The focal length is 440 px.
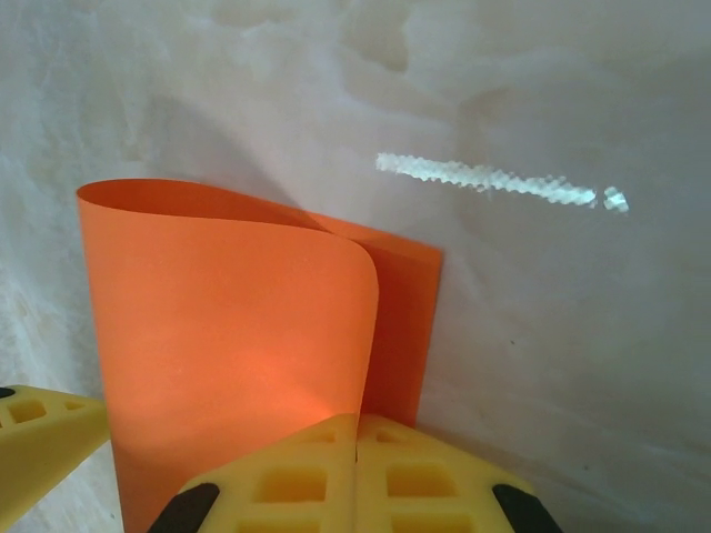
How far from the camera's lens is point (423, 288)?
0.261 feet

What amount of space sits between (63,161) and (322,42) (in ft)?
0.392

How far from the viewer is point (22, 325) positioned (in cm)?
21.9

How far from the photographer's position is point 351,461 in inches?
2.75

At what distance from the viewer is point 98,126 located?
0.132 metres

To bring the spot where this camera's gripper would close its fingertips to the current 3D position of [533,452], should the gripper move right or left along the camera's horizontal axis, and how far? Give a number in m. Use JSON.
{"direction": "right", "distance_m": 0.030}

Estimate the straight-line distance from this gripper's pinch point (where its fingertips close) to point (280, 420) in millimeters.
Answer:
21

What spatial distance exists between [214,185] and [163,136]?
0.074 feet

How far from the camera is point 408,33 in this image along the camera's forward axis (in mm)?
71

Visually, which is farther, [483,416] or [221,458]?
[221,458]

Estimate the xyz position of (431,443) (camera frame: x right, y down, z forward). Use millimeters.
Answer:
(13, 30, 76)

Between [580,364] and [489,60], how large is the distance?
4.8cm

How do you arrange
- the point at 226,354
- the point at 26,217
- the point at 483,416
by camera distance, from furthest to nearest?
1. the point at 26,217
2. the point at 226,354
3. the point at 483,416

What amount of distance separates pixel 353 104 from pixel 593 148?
0.134ft

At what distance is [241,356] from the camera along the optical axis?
10.2 centimetres

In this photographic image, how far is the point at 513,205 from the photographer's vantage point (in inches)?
2.65

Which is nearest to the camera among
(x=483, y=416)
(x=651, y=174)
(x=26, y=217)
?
(x=651, y=174)

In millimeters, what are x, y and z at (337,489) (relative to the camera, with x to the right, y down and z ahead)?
(-3, 31, 62)

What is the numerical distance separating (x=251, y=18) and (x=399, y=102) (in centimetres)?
3.9

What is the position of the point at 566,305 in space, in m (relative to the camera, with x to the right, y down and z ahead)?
(0.032, 0.005, 0.066)

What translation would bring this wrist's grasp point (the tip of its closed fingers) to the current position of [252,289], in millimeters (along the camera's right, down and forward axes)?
(-23, -31, 4)

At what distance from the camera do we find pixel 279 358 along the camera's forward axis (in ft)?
0.325

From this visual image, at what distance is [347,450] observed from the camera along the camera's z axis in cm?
7.3

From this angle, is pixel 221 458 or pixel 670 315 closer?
pixel 670 315

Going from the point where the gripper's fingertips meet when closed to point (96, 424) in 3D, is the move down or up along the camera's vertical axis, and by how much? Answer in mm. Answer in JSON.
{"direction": "down", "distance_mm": 21}

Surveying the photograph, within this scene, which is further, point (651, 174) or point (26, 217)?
point (26, 217)

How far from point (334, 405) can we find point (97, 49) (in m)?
0.119
